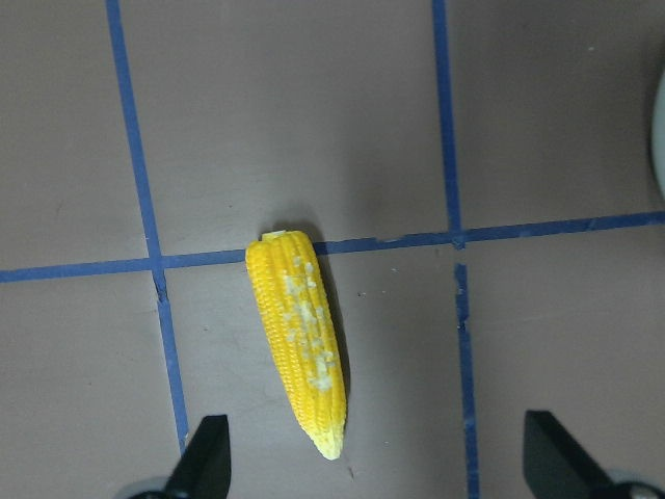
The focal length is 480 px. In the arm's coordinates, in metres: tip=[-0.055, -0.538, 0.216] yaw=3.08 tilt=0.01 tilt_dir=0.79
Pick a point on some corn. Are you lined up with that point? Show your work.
Corn: pixel (283, 265)
Where the gripper would land: (355, 289)
Error right in the picture ≈ -0.051 m
Error up in the picture ≈ 0.027 m
Picture right, in the arm's axes = (cos(yaw), sin(yaw)) = (cos(3.08), sin(3.08)) = (-0.998, 0.062)
Picture up, in the arm's axes = (-sin(yaw), cos(yaw)) = (-0.062, -0.998)
Move = error right · picture right + error up · picture up = -0.051 · (-0.998, 0.062) + 0.027 · (-0.062, -0.998) = (0.049, -0.030) m
Target = tip + move = (-0.055, -0.538) + (0.049, -0.030) = (-0.006, -0.568) m
Distance to move = √(0.049² + (-0.030)²) = 0.057 m
Lined up (within 0.02 m)? 0.057 ≥ 0.02, so no
